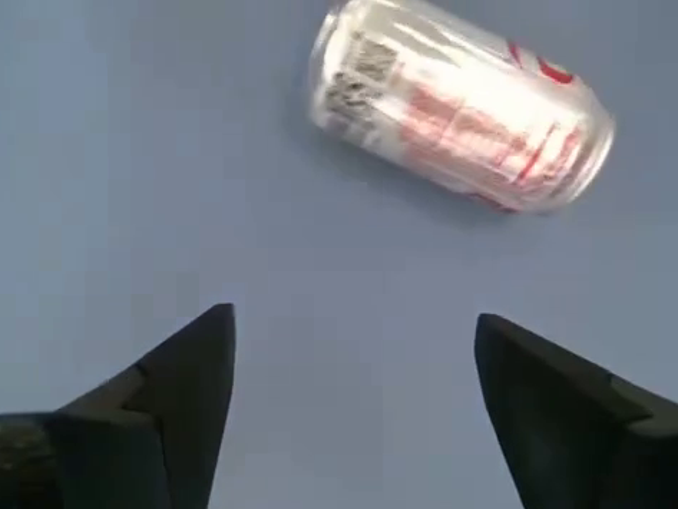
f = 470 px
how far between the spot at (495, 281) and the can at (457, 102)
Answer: around 10.2 cm
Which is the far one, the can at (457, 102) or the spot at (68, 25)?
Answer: the spot at (68, 25)
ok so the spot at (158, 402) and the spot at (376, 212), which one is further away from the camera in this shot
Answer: the spot at (376, 212)
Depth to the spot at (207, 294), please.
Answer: around 23.5 cm
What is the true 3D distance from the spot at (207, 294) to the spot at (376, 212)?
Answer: around 9.6 cm
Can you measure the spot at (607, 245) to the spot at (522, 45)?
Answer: around 11.3 cm
